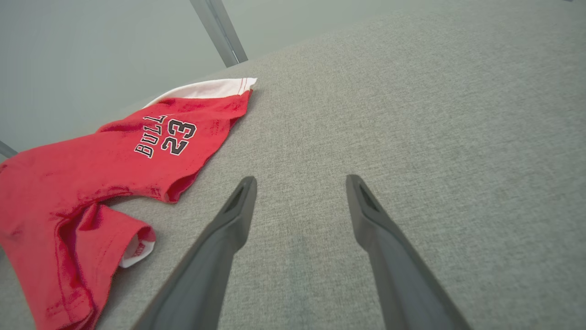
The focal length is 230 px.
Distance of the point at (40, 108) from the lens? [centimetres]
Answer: 73.4 cm, roughly.
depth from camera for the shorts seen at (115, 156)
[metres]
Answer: Looks like 0.222 m.
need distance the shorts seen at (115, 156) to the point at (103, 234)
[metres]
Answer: Around 0.100 m.
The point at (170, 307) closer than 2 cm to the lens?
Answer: nope
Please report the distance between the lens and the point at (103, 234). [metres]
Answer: Approximately 0.155 m.
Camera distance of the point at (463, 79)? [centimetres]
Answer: It's 17.6 cm away.
